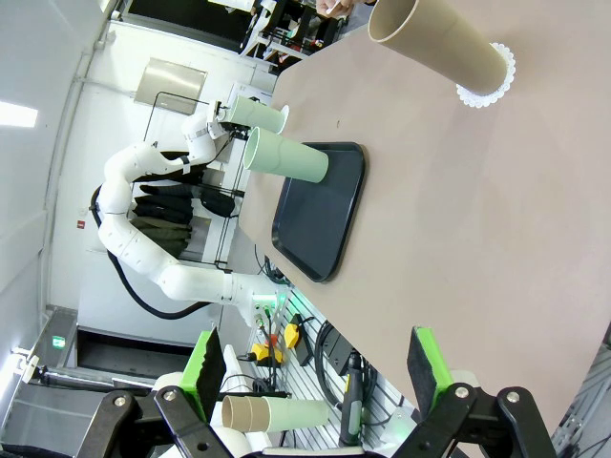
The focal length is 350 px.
For the mint cup located at (270, 153) to get to the brown cup located at (425, 31), it must be dragged across the image to the right.
toward the black tray located at (315, 212), the camera-relative depth direction for the brown cup located at (425, 31): farther
With the brown cup located at (425, 31) as reference, camera depth of the mint cup located at (270, 153): farther.
Left/right direction to push the brown cup located at (425, 31) to the black tray located at (315, 212): left.
